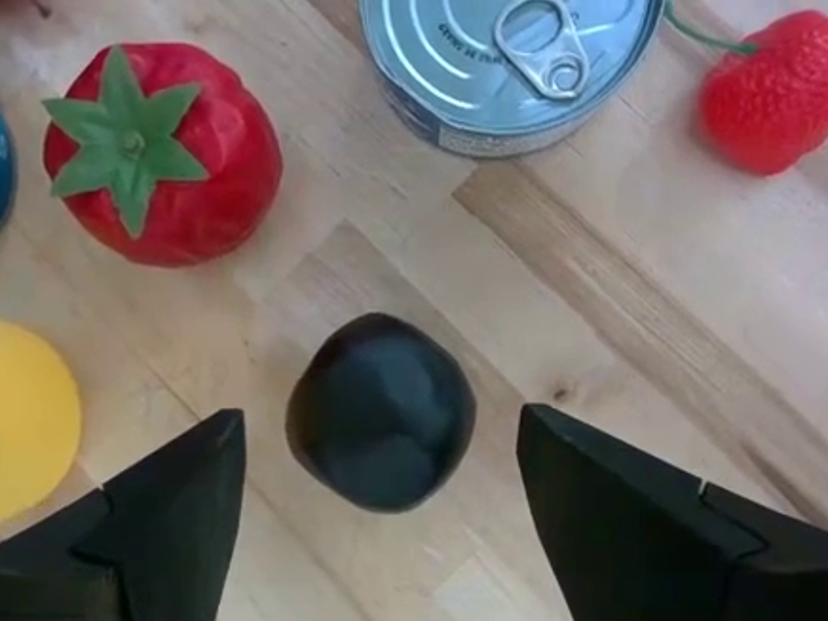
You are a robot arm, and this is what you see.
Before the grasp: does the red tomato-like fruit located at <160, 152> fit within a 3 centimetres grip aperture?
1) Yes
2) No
2)

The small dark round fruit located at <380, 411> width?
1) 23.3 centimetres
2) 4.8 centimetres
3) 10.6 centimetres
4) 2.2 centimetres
2)

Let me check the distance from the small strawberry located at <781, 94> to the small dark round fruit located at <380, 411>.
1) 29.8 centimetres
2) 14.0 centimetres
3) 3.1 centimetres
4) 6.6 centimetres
2)

